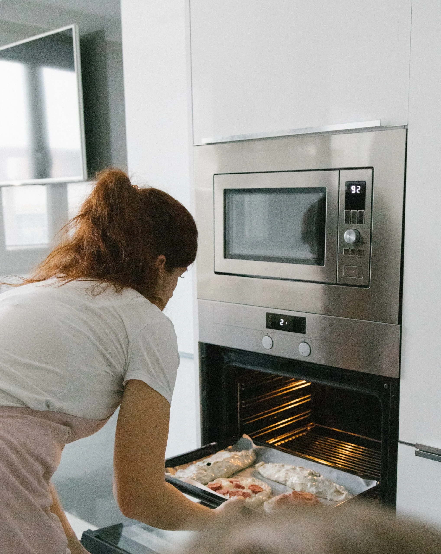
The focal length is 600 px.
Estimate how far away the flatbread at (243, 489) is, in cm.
153.6
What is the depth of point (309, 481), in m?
1.551
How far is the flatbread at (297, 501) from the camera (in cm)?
141.4
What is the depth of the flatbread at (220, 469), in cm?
162.0
